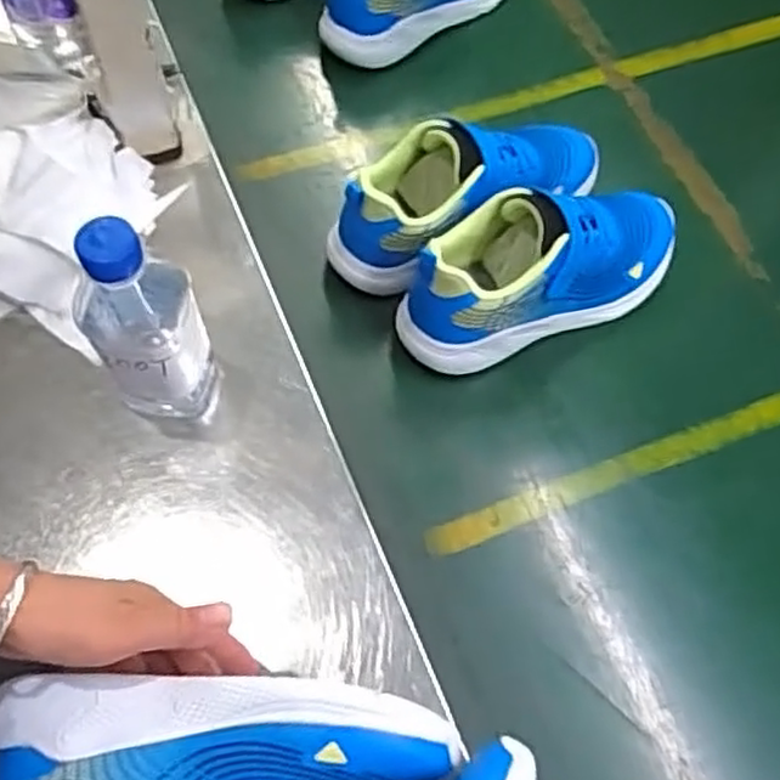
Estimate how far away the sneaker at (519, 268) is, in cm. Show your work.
Edges: (395, 317), (674, 211)
Physical size across the view ≈ 21.8 cm
Size in pixels = √((674 − 395)² + (317 − 211)²) = 298 px
Focal length ≈ 810 px
Distance = focal length × physical size / size in pixels = 810 × 21.8 / 298 = 59.3 cm
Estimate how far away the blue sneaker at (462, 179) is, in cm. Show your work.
Edges: (332, 269), (588, 134)
Physical size across the view ≈ 22.3 cm
Size in pixels = √((588 − 332)² + (269 − 134)²) = 289 px
Distance = focal length × physical size / size in pixels = 810 × 22.3 / 289 = 62.5 cm
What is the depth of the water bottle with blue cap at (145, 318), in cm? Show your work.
Edges: (105, 216), (170, 418)
Physical size across the view ≈ 12.9 cm
Size in pixels = √((170 − 105)² + (418 − 216)²) = 212 px
Distance = focal length × physical size / size in pixels = 810 × 12.9 / 212 = 49.3 cm
